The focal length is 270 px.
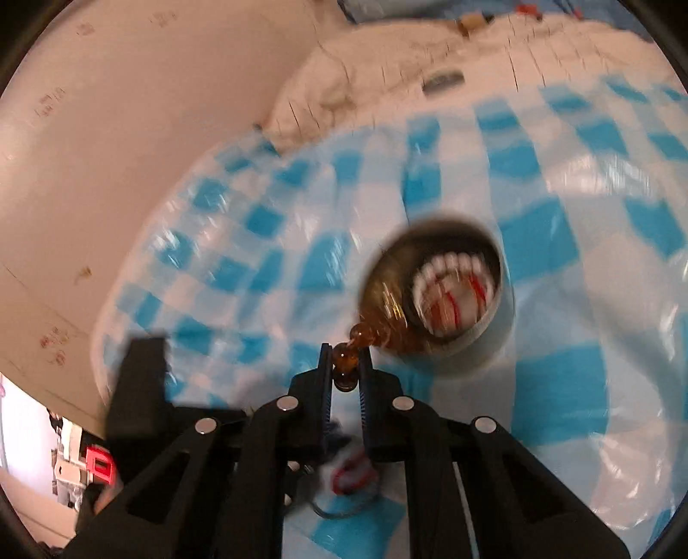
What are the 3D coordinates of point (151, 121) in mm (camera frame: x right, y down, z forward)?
(-590, -505, 514)

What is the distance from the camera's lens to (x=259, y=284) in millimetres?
310

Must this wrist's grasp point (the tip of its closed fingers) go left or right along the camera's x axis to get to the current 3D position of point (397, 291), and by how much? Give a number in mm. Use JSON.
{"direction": "right", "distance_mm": 36}

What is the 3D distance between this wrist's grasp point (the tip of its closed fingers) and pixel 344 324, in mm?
99

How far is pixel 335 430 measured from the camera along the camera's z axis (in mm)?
176

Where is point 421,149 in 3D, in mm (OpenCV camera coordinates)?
(96, -177, 293)

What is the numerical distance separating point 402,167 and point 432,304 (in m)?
0.17

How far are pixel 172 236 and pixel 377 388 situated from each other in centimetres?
41.9

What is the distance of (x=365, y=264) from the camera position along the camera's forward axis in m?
0.23

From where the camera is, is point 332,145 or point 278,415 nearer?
point 278,415

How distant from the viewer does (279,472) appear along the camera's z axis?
0.05 meters

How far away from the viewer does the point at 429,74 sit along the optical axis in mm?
457

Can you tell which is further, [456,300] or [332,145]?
[332,145]

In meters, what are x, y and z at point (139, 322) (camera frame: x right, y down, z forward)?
(-0.330, 0.055, 0.325)

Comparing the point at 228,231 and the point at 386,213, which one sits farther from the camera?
the point at 228,231

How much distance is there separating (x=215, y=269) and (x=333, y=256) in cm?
22.3

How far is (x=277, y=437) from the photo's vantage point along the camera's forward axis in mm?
63

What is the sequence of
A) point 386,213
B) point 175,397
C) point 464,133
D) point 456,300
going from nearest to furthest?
point 456,300
point 386,213
point 464,133
point 175,397

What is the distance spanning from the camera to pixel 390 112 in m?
0.47

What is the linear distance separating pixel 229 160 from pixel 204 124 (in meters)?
0.41

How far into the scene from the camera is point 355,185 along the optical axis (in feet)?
0.81

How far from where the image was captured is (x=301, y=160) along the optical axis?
1.407 ft

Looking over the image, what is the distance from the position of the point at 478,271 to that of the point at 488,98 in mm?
331

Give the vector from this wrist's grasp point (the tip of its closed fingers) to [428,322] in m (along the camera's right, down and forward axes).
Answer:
(0.055, -0.014, 0.043)

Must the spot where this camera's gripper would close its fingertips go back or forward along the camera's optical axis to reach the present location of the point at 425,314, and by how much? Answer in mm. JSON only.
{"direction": "forward", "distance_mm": 48}

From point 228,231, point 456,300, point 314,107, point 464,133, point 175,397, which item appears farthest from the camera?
point 314,107

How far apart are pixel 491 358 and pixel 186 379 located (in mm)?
364
